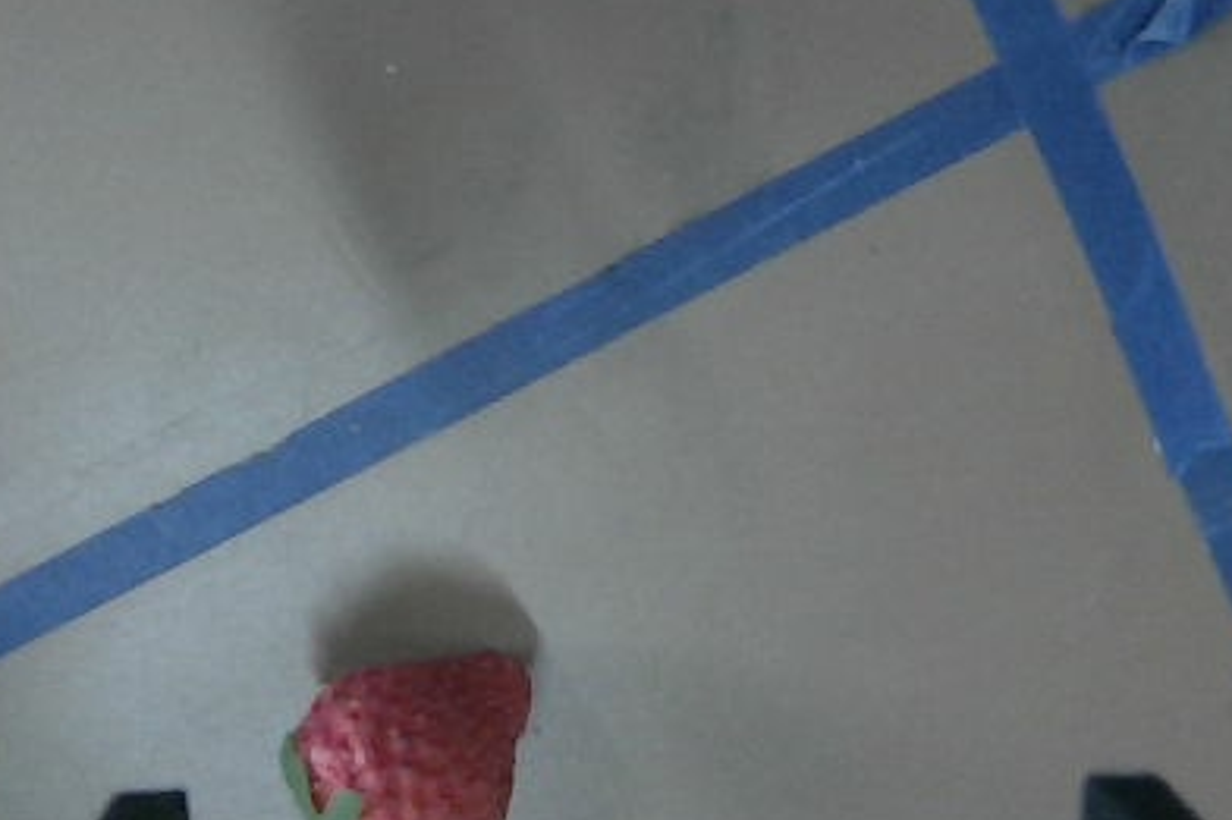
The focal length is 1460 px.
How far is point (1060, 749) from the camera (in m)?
0.225
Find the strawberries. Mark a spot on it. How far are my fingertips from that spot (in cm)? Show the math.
Where the fingertips would meet: pixel (627, 816), depth ~ 16.0 cm
Strawberries: pixel (410, 768), depth ~ 19.2 cm
Ahead = object depth - fingertip depth = 19.2 - 16.0 = 3.2 cm
Right of the fingertips ~ -2.6 cm
Down from the fingertips ~ 0.5 cm
Straight-line distance = sqrt(ahead**2 + right**2 + down**2) = sqrt(3.2**2 + (-2.6)**2 + 0.5**2) = 4.2 cm
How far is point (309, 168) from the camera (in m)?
0.196
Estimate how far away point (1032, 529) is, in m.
0.214
